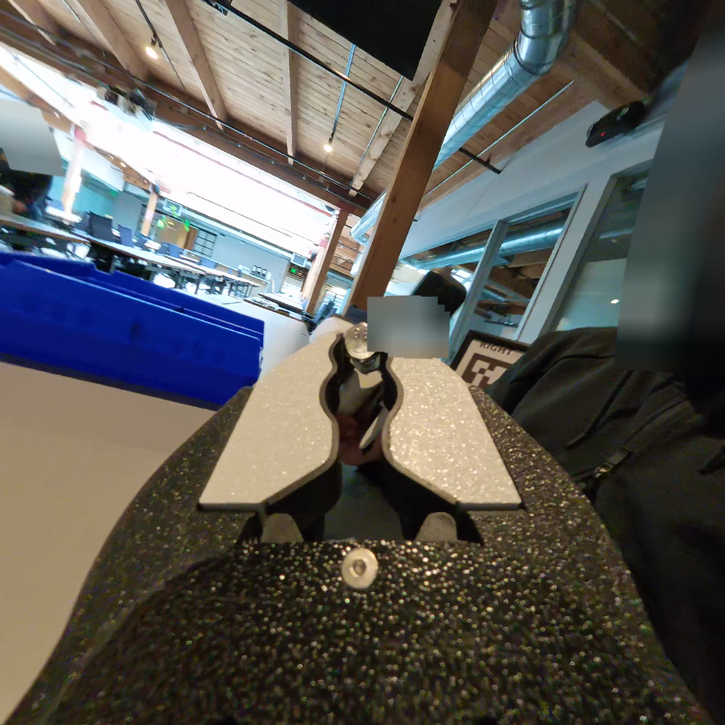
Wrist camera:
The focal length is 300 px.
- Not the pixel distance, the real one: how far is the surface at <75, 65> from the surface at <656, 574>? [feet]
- 23.4 feet.
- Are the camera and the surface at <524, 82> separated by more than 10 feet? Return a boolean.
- False
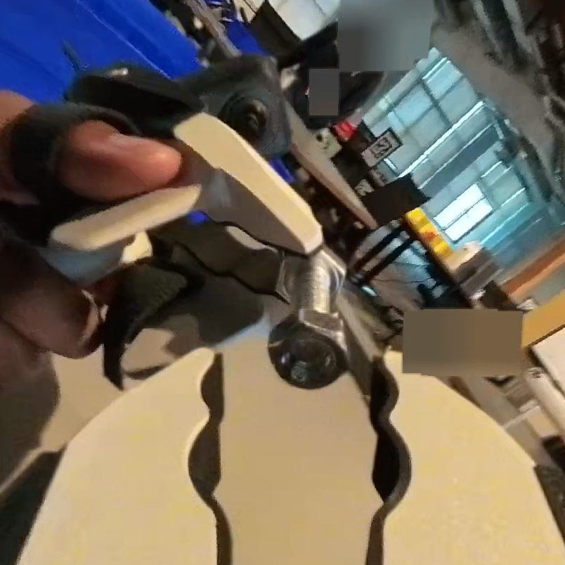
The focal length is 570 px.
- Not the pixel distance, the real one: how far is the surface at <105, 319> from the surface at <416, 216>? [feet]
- 16.8 feet.
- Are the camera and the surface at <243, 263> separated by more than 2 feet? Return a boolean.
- False
